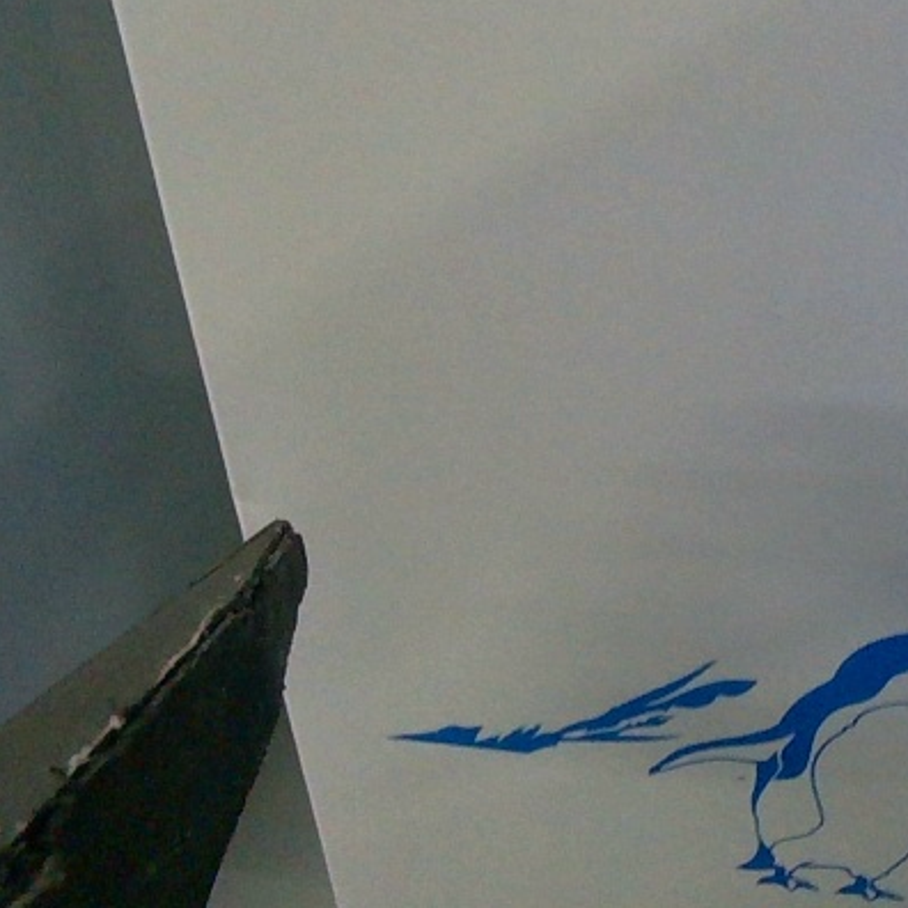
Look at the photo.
In the gripper's forward direction, the gap from the tips to the blue penguin at pixel (872, 757) measures 8.4 cm.
To reach the blue penguin at pixel (872, 757), the hand has to go right.
In tool coordinates, the vertical delta from the gripper's pointing axis to the blue penguin at pixel (872, 757) is 14.6 cm down.
